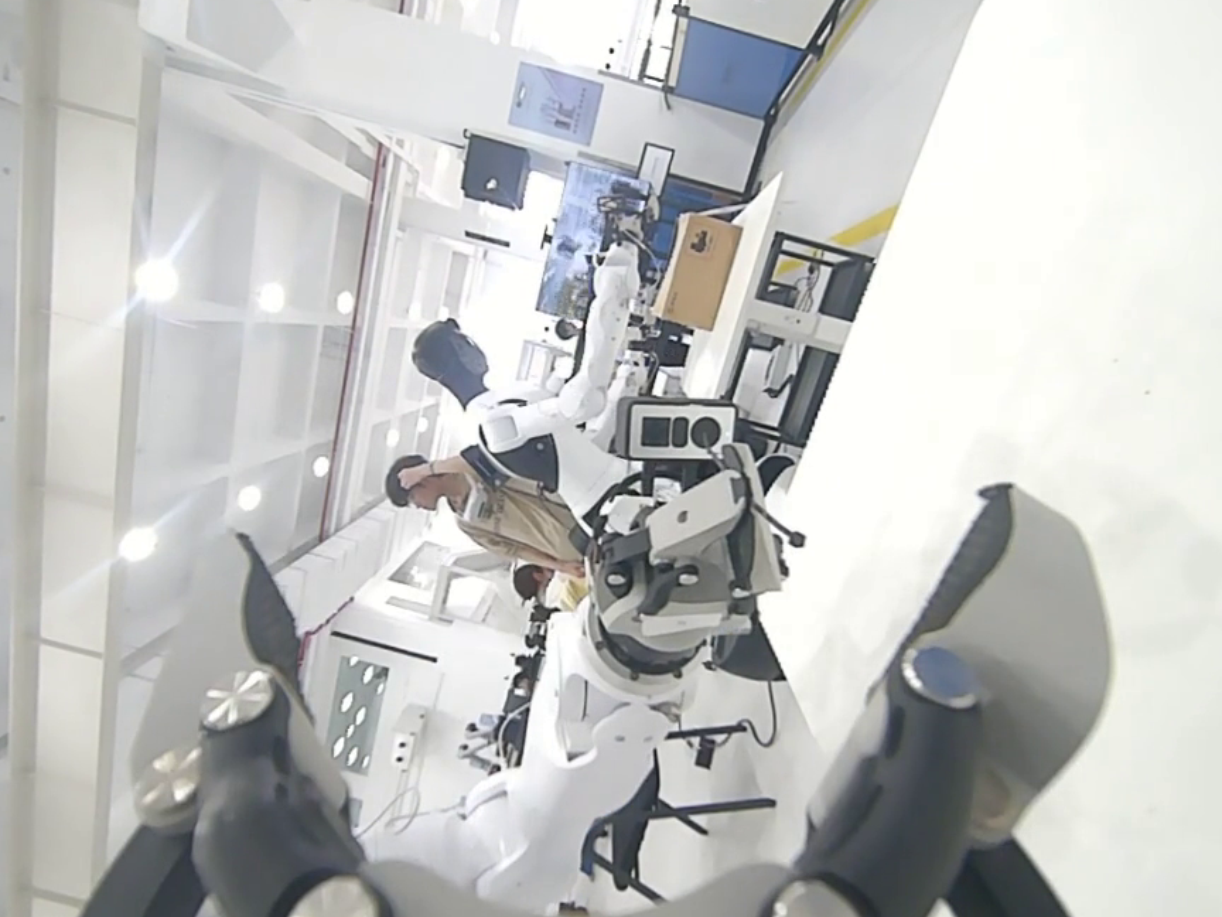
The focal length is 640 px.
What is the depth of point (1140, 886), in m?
0.213
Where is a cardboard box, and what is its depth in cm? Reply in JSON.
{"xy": [705, 251], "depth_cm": 175.3}
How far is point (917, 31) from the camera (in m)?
2.494
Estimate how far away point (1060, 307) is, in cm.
31.9
